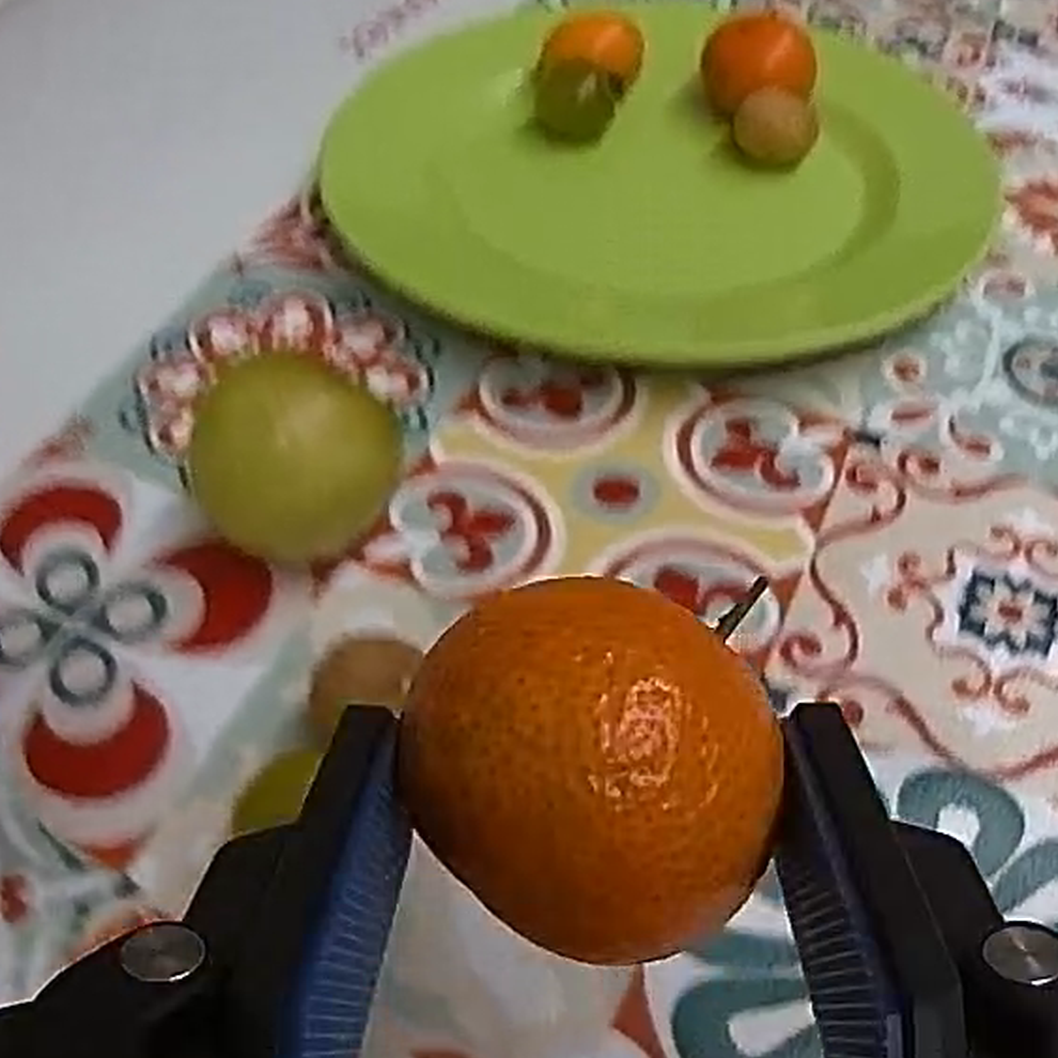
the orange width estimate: 0.039 m
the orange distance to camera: 0.097 m
